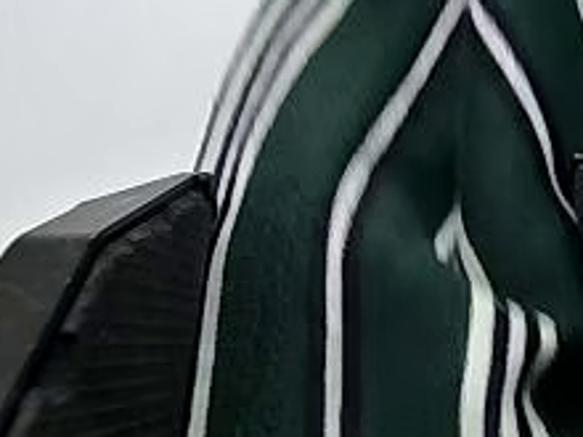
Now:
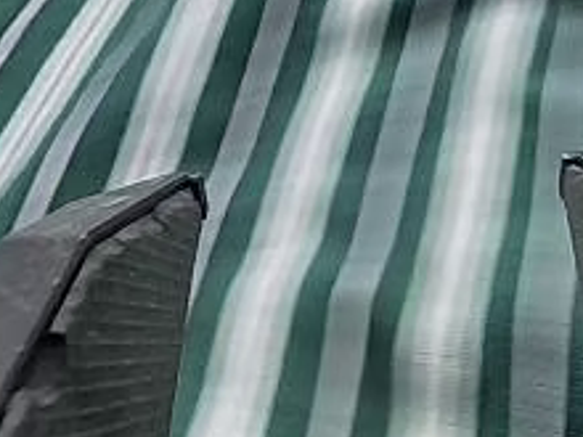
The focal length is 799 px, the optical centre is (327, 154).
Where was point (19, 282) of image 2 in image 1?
on the gripper
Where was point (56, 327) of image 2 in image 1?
on the gripper
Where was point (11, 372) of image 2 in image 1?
on the gripper
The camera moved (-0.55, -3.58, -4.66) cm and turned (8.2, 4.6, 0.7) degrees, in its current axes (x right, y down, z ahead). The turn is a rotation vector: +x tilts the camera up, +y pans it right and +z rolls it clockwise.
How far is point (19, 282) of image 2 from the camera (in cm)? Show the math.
Match in image 1: it moves with the camera, so can't triangulate
Estimated depth ≈ 7.0 cm
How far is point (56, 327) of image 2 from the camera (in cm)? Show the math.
Match in image 1: it moves with the camera, so can't triangulate
Estimated depth ≈ 6.5 cm
